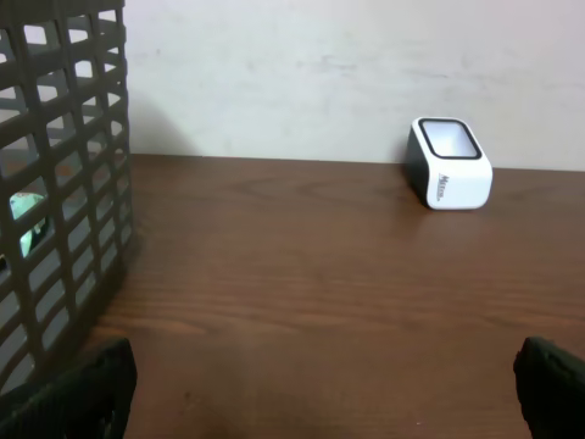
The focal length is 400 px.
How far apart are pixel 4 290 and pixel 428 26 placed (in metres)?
0.540

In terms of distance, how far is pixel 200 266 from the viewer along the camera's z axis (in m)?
0.386

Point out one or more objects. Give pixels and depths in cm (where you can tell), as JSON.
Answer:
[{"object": "scanner", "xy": [451, 164], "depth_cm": 47.9}, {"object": "basket wall", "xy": [28, 209]}]

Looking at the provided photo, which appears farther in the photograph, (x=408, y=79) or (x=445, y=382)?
(x=408, y=79)

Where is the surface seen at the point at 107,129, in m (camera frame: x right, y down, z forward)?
(-0.127, -0.062, 0.283)

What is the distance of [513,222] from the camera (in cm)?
48.5

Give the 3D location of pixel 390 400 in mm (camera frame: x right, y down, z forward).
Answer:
(69, 126, 270)

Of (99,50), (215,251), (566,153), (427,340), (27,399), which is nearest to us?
(27,399)

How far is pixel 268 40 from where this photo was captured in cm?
52.4

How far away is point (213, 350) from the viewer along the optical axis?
11.89 inches

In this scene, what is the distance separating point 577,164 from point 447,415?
1.896ft

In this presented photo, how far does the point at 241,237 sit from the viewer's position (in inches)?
16.97

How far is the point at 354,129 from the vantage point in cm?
59.2

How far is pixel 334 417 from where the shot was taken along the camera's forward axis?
0.259 m

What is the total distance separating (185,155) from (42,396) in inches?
22.05

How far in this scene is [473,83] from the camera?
0.559m

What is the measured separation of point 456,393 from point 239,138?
17.58 inches

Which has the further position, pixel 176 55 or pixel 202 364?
pixel 176 55
